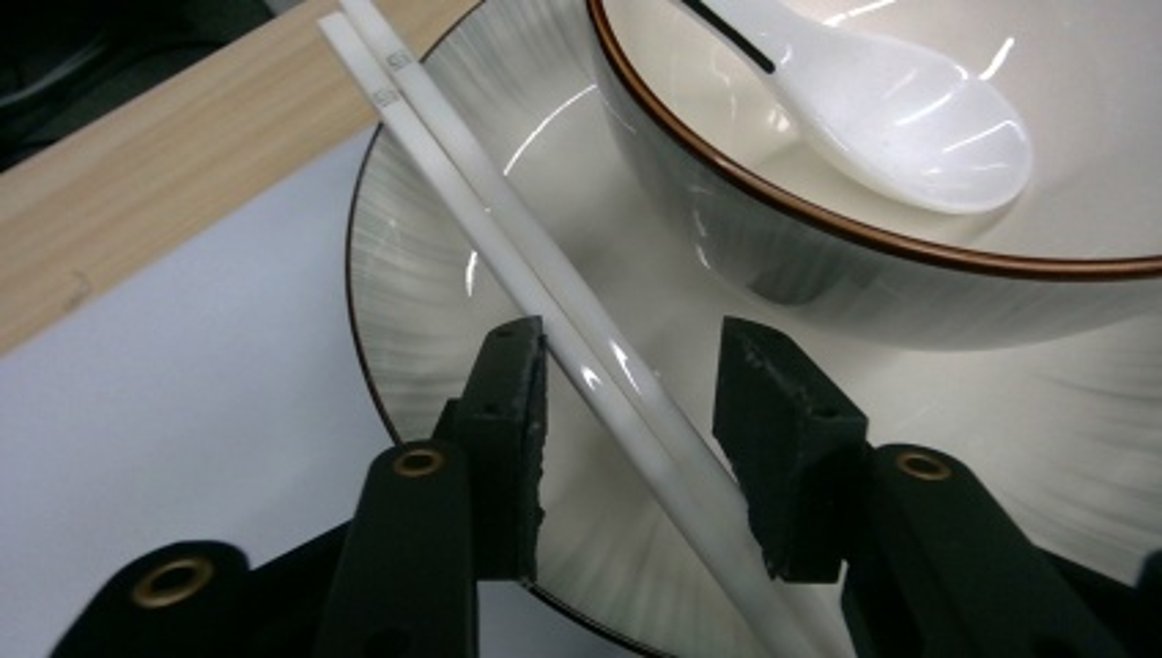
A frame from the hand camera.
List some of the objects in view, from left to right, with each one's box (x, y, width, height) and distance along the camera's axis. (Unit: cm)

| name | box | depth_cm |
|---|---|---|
| white chopstick | [321, 0, 487, 650] | 10.6 |
| white ceramic plate | [348, 0, 814, 658] | 11.6 |

